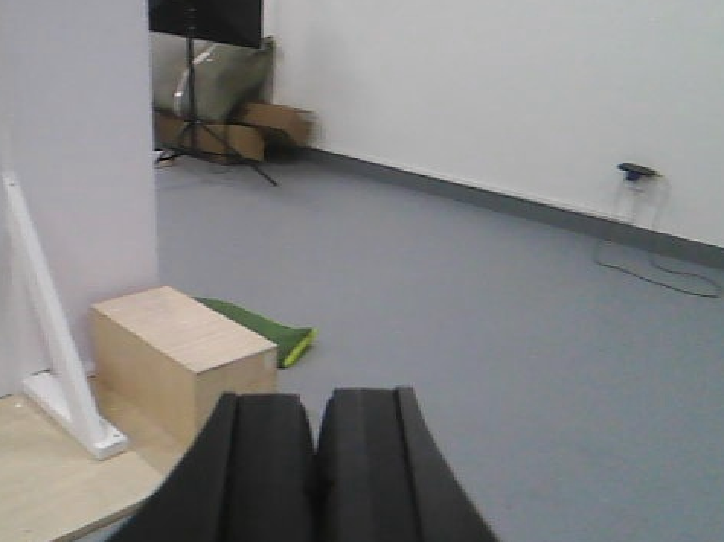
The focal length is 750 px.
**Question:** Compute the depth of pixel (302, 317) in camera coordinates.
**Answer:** 2657 millimetres

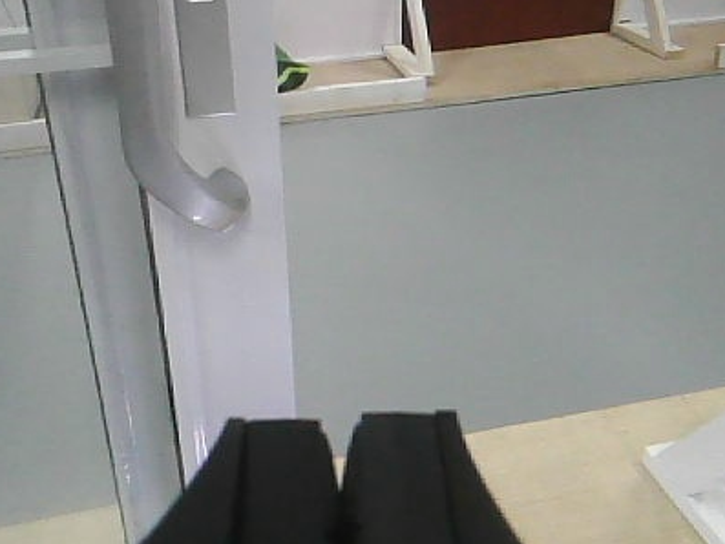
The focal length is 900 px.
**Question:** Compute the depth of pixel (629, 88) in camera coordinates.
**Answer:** 2972 millimetres

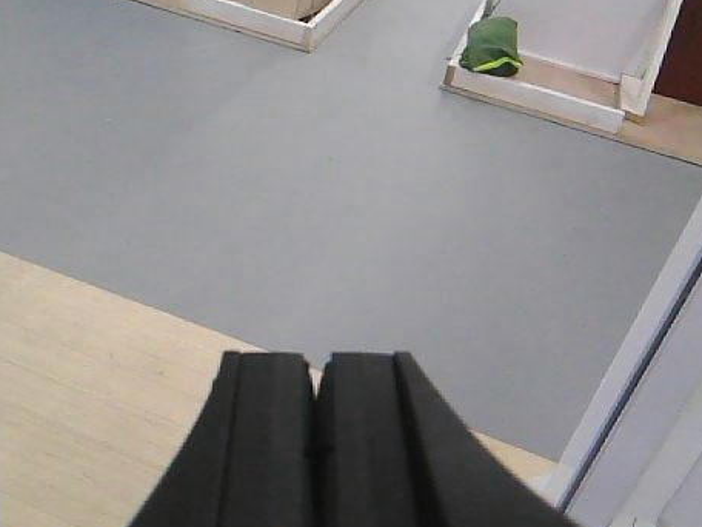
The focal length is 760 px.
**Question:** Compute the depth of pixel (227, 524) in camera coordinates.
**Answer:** 77 millimetres

